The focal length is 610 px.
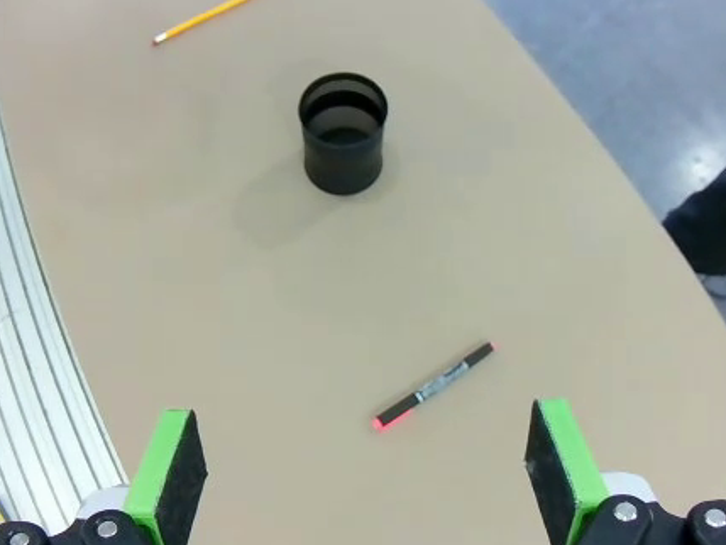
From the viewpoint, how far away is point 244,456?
53.7cm

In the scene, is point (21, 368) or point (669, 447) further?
point (21, 368)

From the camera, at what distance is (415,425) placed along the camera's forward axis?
1.802 ft

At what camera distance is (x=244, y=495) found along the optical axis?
52.5 centimetres

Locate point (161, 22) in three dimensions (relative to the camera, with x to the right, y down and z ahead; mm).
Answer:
(-253, -312, 700)

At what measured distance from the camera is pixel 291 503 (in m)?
0.524

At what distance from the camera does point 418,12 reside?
2.321 ft

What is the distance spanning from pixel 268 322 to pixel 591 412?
32.2cm

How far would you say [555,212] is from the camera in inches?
24.49

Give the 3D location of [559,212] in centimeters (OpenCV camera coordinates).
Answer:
(20.6, -6.2, 62.2)

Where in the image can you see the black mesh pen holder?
(342,132)

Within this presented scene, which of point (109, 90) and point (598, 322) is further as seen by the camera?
point (109, 90)

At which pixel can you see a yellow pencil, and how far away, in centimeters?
(217, 11), 70.3 centimeters

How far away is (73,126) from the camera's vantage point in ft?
2.126

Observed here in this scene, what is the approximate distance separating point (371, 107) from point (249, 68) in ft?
0.639

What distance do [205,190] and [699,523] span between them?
0.595 meters

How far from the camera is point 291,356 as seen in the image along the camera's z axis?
0.569 meters

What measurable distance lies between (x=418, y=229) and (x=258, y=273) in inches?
6.51

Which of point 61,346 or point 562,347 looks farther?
point 61,346
